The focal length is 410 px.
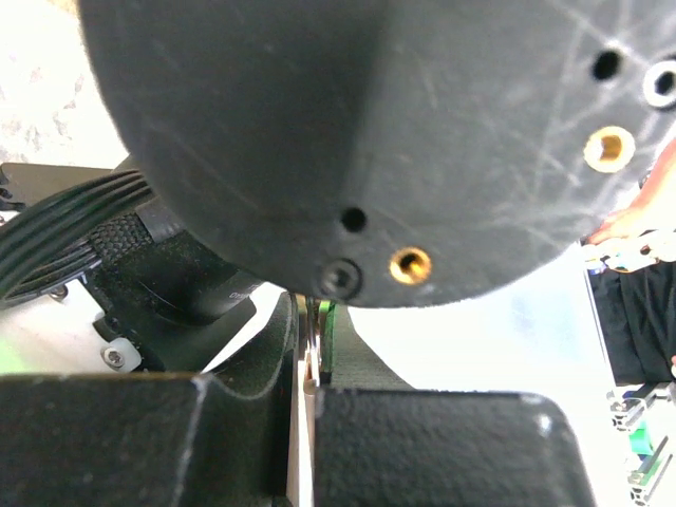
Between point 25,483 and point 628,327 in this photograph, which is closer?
point 25,483

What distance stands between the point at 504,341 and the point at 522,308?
8.3cm

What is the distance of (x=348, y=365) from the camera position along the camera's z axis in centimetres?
8.4

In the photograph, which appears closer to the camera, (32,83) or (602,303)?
(32,83)

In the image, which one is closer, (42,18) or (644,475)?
(42,18)

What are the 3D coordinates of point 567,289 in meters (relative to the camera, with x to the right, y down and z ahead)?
(0.406, 0.059, 0.721)

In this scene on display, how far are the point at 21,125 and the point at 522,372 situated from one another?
55.3 centimetres

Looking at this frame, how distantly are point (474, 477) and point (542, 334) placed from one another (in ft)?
2.124

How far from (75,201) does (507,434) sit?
123 millimetres

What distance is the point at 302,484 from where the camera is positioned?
0.286 feet

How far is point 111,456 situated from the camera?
0.029 m

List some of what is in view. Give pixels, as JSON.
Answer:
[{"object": "hanger", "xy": [307, 397]}]

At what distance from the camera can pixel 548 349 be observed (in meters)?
0.601

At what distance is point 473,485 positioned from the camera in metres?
0.028

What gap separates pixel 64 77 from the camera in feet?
0.763

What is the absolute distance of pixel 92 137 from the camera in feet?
0.772

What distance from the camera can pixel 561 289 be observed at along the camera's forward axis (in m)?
0.696

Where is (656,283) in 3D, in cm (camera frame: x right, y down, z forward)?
(73.6, 6.3, 94.1)
